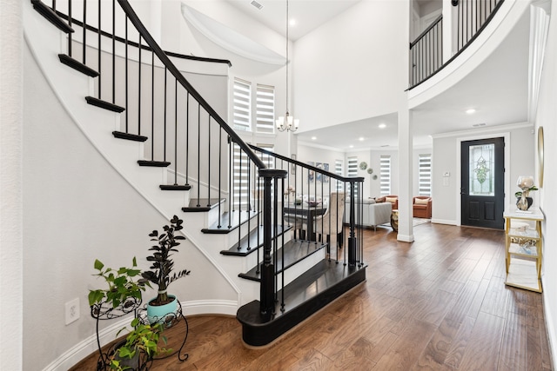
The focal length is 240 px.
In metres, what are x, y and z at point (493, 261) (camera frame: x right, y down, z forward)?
(3.15, 1.11, 3.55)

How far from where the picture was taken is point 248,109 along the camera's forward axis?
6.69 meters

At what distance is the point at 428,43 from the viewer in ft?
16.6

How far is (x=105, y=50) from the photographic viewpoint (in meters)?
2.41

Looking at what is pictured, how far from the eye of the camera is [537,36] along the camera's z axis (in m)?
2.14

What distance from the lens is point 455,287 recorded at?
8.75ft

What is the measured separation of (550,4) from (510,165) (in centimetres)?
524

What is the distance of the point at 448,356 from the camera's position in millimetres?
1605

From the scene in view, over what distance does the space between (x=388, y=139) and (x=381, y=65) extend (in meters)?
3.31

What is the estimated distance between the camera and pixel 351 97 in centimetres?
575

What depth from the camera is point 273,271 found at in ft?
5.90

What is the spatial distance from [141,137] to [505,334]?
312 centimetres

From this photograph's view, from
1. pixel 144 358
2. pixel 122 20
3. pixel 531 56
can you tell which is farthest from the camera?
pixel 122 20

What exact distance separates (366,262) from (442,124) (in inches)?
171

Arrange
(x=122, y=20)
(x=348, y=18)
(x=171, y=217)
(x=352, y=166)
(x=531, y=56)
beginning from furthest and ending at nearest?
1. (x=352, y=166)
2. (x=348, y=18)
3. (x=122, y=20)
4. (x=531, y=56)
5. (x=171, y=217)

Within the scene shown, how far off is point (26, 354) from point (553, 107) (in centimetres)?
341

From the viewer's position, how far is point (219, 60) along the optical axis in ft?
10.7

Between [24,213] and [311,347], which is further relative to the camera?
[311,347]

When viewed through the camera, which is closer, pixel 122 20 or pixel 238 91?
pixel 122 20

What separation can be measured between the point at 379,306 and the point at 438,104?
386 centimetres

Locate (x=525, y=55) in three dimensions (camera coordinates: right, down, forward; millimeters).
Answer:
(2707, -1432, 2652)

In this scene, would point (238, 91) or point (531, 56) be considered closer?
point (531, 56)

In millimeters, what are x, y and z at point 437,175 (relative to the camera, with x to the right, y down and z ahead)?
(4483, -270, 6824)
